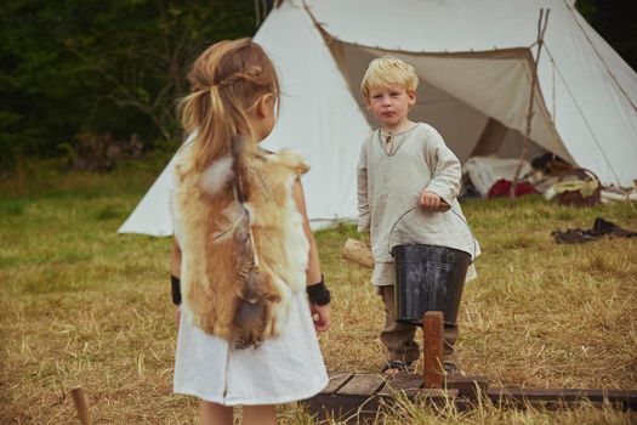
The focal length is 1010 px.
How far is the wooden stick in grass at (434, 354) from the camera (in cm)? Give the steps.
Endpoints: (432, 311), (434, 388)
Physical size ≈ 23.5 cm
Size in pixels = √((434 − 432)² + (388 − 311)²) = 77 px
Distance from the camera = focal length × physical size ÷ size in pixels = 1010 × 23.5 ÷ 77 = 308.2 cm
